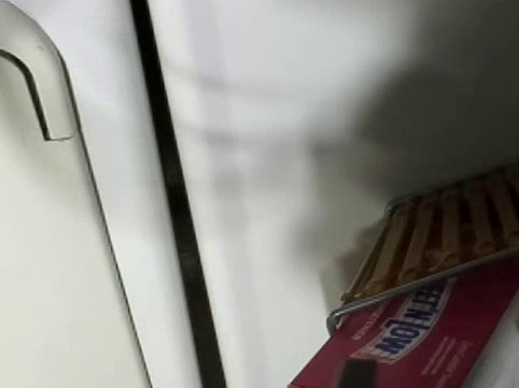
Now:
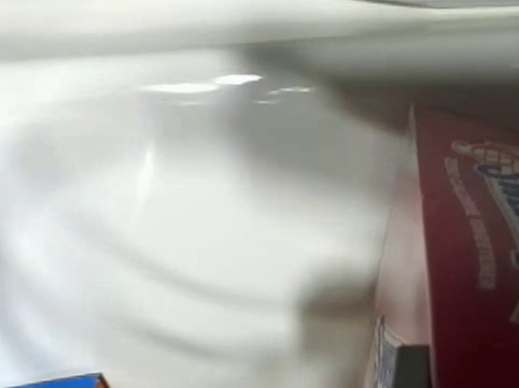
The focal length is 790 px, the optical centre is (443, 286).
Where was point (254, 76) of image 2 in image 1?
out of view
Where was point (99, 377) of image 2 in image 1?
out of view
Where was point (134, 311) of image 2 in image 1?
out of view
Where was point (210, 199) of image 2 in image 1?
out of view
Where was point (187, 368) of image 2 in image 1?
out of view
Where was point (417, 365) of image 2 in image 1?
on the gripper
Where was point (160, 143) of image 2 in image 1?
out of view
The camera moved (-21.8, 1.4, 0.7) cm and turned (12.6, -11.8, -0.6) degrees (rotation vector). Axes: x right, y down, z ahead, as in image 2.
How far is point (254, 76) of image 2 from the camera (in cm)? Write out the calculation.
Match in image 1: out of view, so can't triangulate
Estimated depth ≈ 28.5 cm
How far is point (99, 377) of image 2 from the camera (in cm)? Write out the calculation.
Match in image 1: out of view, so can't triangulate
Estimated depth ≈ 33.1 cm
